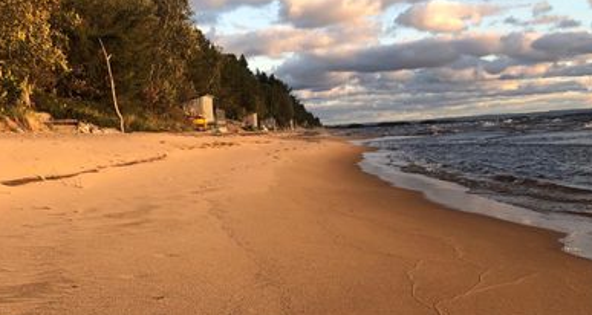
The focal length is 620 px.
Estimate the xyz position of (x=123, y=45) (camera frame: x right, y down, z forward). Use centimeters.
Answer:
(-1010, -655, 3669)

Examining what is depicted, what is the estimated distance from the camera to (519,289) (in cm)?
450

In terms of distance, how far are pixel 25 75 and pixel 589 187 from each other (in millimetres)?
22266

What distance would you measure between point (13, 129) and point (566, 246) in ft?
63.2

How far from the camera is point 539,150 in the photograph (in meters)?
24.3

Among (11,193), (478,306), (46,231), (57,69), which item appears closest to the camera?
(478,306)

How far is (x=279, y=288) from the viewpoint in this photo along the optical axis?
4252 millimetres

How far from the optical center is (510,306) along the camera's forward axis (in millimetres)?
4028

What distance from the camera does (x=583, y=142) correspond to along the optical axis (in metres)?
27.5

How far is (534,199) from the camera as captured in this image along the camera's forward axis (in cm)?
1111

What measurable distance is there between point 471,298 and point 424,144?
34910 mm

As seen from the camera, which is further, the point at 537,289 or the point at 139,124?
the point at 139,124

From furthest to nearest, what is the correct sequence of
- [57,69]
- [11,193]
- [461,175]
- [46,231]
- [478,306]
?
[57,69]
[461,175]
[11,193]
[46,231]
[478,306]

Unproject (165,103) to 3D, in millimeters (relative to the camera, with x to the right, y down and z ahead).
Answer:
(-9173, -3809, 44100)

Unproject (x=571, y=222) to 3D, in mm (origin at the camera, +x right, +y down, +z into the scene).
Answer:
(3740, 885, 8392)

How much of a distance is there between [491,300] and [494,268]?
114 cm

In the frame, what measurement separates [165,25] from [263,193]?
36414mm

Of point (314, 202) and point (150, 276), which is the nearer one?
point (150, 276)

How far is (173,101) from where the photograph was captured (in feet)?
148

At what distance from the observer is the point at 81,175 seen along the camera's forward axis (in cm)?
1129

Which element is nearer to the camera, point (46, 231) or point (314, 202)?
point (46, 231)

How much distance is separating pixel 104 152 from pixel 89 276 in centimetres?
1304

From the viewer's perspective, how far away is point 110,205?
7.79 m
